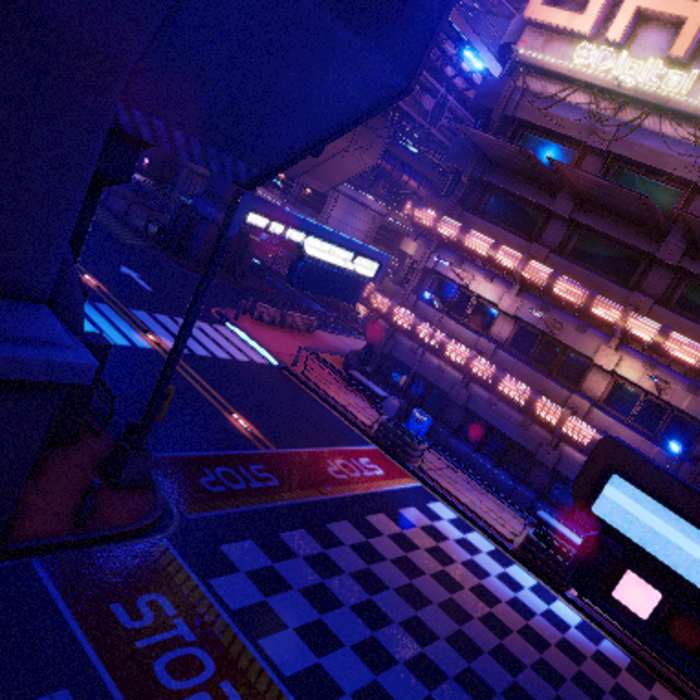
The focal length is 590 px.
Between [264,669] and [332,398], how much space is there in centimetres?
1599

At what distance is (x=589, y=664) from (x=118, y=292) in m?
23.8

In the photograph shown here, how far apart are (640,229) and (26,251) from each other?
2066 centimetres

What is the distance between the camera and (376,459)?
898 inches

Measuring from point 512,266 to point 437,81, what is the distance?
17.0 m

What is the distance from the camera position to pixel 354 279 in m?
16.4

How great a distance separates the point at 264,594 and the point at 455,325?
1712 centimetres

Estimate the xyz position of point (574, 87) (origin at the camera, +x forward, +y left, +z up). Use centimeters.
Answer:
(2452, -960, 1110)

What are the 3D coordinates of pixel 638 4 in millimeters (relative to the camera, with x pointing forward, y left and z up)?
(21804, -11010, 13067)

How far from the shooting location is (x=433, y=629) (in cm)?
1413

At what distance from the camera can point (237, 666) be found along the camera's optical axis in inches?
427

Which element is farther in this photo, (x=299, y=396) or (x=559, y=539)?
(x=299, y=396)

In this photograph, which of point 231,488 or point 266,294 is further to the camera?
point 266,294

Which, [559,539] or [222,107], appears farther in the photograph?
[559,539]

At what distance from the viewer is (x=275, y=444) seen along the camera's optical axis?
20.2 m

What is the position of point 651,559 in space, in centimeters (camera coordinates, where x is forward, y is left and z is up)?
(562, -315, -220)

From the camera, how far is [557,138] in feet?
83.8

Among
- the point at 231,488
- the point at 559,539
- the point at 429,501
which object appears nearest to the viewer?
the point at 231,488

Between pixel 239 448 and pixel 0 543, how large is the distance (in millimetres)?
8161

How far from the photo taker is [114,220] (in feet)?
134

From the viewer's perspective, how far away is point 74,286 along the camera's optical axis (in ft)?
39.0

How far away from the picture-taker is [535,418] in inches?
955

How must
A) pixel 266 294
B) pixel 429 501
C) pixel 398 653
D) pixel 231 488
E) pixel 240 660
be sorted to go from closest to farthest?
pixel 240 660
pixel 398 653
pixel 231 488
pixel 429 501
pixel 266 294
